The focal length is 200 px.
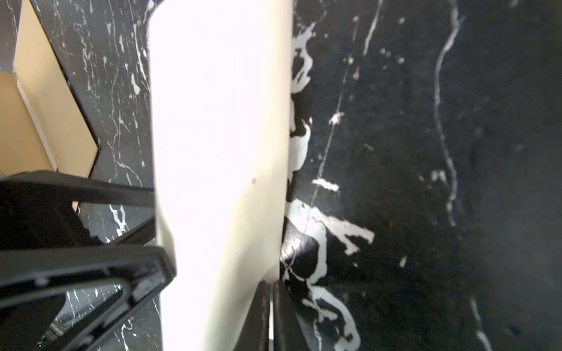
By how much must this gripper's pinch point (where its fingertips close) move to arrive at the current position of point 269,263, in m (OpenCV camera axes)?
(-0.002, -0.011, 0.003)

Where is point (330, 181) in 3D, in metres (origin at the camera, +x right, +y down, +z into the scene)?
(0.023, 0.002, 0.079)

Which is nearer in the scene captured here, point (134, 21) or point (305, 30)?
point (305, 30)

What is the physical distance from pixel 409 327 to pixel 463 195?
48 millimetres

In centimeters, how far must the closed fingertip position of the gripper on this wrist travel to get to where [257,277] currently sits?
1.1

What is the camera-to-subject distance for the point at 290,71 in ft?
0.27

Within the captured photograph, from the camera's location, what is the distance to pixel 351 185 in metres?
0.07

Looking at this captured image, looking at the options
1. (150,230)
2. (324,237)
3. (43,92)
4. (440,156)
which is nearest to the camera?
(440,156)

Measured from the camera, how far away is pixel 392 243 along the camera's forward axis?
7.1cm

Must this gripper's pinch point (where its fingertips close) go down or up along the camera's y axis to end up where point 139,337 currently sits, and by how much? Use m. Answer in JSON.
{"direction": "down", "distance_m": 0.086}

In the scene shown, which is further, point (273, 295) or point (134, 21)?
point (134, 21)

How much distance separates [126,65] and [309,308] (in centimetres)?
18.4

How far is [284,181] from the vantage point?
0.294ft

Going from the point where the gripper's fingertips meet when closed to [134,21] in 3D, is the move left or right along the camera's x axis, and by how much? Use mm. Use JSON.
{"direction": "left", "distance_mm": 92}

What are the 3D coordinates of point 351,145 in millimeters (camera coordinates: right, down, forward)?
(30, -11, 74)

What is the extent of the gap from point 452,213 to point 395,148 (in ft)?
0.08

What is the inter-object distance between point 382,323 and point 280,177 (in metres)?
0.07

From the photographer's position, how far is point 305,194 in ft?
0.28

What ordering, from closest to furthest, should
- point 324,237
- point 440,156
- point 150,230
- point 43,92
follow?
1. point 440,156
2. point 324,237
3. point 150,230
4. point 43,92

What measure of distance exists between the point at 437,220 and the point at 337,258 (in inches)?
1.45

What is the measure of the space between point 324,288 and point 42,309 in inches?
4.86

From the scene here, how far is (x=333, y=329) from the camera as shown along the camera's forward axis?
85 millimetres

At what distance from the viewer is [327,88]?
7.6 centimetres

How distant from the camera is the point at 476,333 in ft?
0.20

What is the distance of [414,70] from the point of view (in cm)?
6.2

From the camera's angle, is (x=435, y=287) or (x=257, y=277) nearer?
(x=435, y=287)

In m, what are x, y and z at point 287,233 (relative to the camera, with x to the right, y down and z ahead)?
(0.007, 0.024, 0.092)
